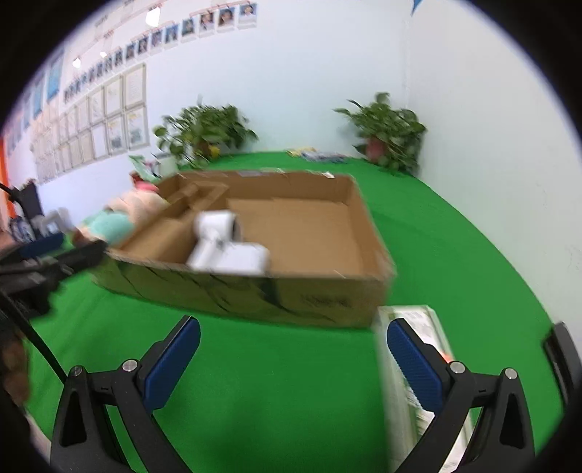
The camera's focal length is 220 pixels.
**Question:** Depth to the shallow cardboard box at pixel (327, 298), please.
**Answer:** 20.5 centimeters

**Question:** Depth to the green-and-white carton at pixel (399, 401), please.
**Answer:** 14.2 centimeters

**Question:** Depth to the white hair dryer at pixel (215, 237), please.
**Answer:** 29.9 centimeters

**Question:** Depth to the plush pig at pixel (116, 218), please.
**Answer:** 25.1 centimeters

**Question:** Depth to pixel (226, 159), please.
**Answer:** 103.5 centimeters

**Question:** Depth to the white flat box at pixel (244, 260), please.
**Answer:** 28.1 centimeters

